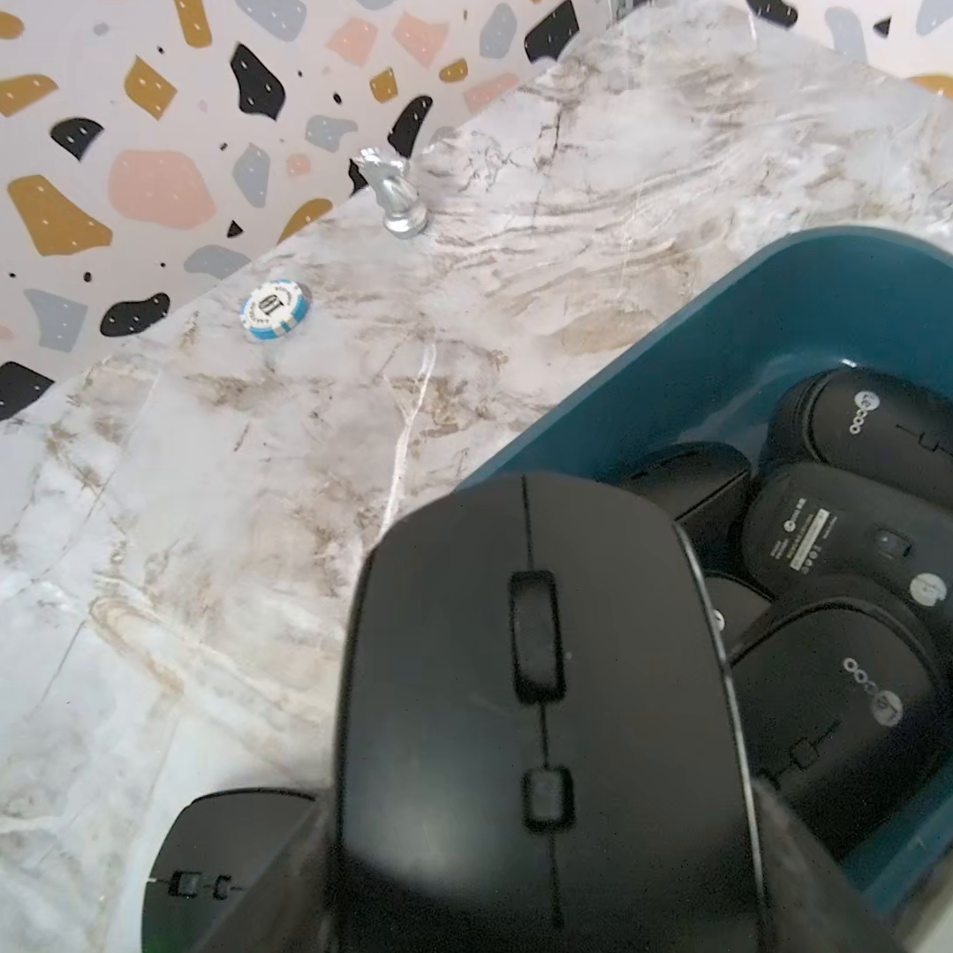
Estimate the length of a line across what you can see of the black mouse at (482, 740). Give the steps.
Real span ~ 5.5 cm
Edge pixels: (335, 740), (744, 740)
Span in pixels = 744 - 335 = 409 px
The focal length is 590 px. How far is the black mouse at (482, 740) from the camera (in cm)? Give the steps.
Depth = focal length * real span / span in pixels = 590 * 5.5 / 409 = 7.9 cm
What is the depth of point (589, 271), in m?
0.346
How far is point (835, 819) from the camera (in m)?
0.166
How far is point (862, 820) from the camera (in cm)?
16.7
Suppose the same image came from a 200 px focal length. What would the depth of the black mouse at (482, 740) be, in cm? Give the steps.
Depth = focal length * real span / span in pixels = 200 * 5.5 / 409 = 2.7 cm
